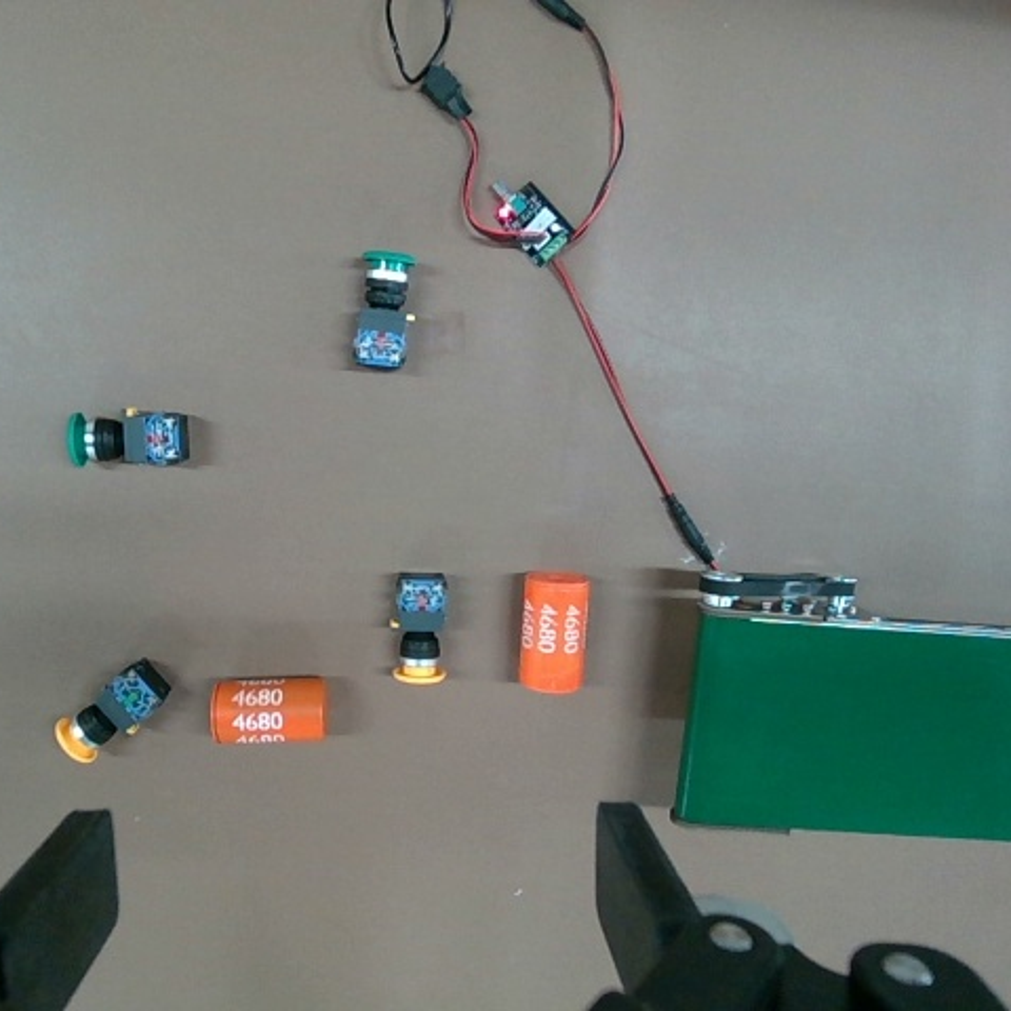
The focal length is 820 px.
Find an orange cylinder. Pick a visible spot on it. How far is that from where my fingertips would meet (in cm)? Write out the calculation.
Where the fingertips would meet: at (362, 823), depth ≈ 16.4 cm
Orange cylinder: at (554, 630), depth ≈ 57.4 cm
Ahead = object depth - fingertip depth = 57.4 - 16.4 = 41.0 cm
Right of the fingertips ≈ 11.0 cm
Down from the fingertips ≈ 1.9 cm
Straight-line distance = sqrt(ahead^2 + right^2 + down^2) = sqrt(41.0^2 + 11.0^2 + 1.9^2) = 42.5 cm
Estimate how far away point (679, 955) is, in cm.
10.2
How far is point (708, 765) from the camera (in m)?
0.566
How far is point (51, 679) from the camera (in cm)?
61.4
